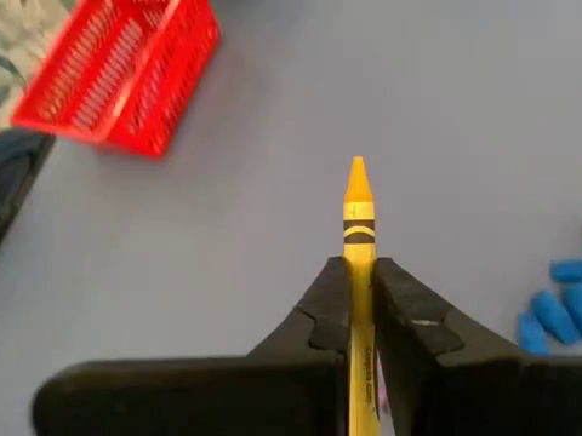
1. Depth to the yellow crayon near column 358, row 207, please.
1. 24 centimetres
2. 11 centimetres
3. 16 centimetres
2. 11 centimetres
2. how far the yellow crayon near column 358, row 207 from the point at column 292, row 24
1. 25 centimetres
2. 52 centimetres
1. 25 centimetres
3. Estimate how far from the lens the point at column 243, row 234 is.
1. 26 centimetres
2. 50 centimetres
1. 26 centimetres
4. Is the camera closer to the point at column 286, row 274 than to the point at column 292, row 24?
1. Yes
2. No
1. Yes
5. Depth reading at the point at column 263, row 162?
1. 14 centimetres
2. 109 centimetres
3. 27 centimetres
4. 55 centimetres
3. 27 centimetres
6. How far away does the point at column 291, row 291 sit from the point where this was shot?
1. 23 centimetres
2. 16 centimetres
1. 23 centimetres
